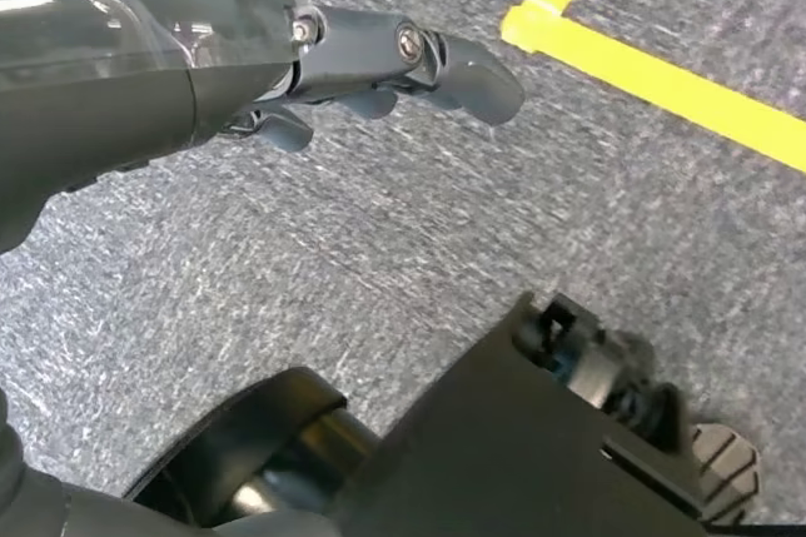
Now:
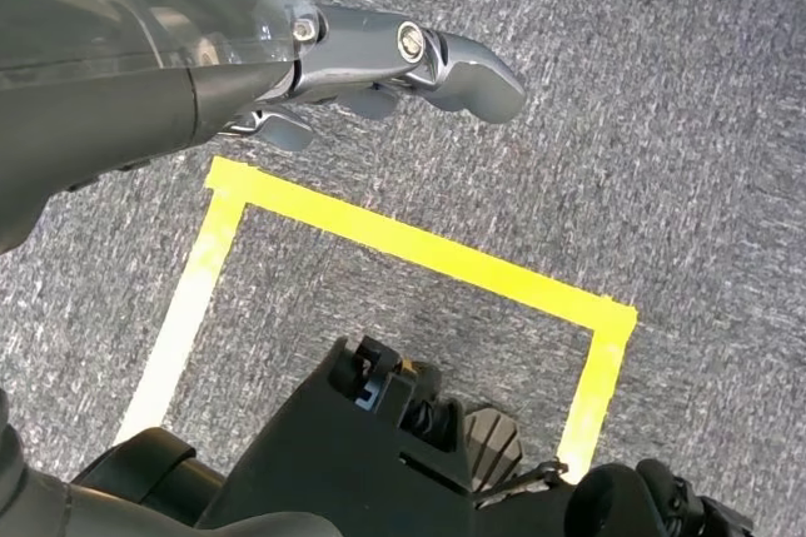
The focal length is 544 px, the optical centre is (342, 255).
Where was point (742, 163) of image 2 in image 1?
out of view
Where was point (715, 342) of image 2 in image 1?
out of view
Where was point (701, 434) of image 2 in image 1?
out of view
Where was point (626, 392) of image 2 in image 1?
out of view
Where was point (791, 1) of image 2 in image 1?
out of view
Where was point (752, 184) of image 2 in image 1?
out of view
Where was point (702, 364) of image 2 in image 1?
out of view
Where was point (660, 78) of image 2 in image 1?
out of view
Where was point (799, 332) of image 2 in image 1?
out of view
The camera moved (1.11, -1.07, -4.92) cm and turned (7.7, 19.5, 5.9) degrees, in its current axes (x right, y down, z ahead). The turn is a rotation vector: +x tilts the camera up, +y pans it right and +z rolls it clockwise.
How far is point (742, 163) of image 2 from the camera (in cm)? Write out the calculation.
Match in image 1: out of view, so can't triangulate
Depth ≈ 71.2 cm
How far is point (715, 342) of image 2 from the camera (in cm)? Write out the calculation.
Match in image 1: out of view, so can't triangulate
Depth ≈ 69.9 cm
